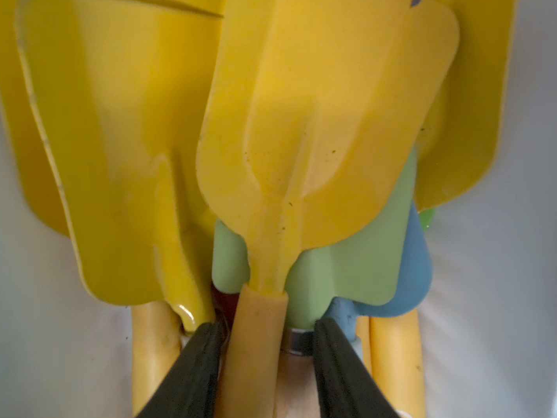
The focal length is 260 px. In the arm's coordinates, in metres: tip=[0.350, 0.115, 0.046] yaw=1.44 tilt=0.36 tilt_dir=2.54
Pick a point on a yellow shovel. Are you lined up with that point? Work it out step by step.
Yellow shovel: at (317, 106)
Where the gripper would land: (267, 343)
Offset right in the picture ~ 0.013 m
Offset up in the picture ~ 0.077 m
Picture right, in the arm's axes = (cos(yaw), sin(yaw)) = (cos(1.44), sin(1.44)) = (0.130, 0.991)
Picture up, in the arm's axes = (-sin(yaw), cos(yaw)) = (-0.991, 0.130)
Move = offset right * picture right + offset up * picture up = 0.013 * (0.130, 0.991) + 0.077 * (-0.991, 0.130) = (-0.075, 0.023) m
New position = tip + move = (0.350, 0.115) + (-0.075, 0.023) = (0.275, 0.138) m
Distance to move = sqrt((-0.075)**2 + 0.023**2) = 0.078 m
Lined up (within 0.02 m)? 0.078 >= 0.02, so no
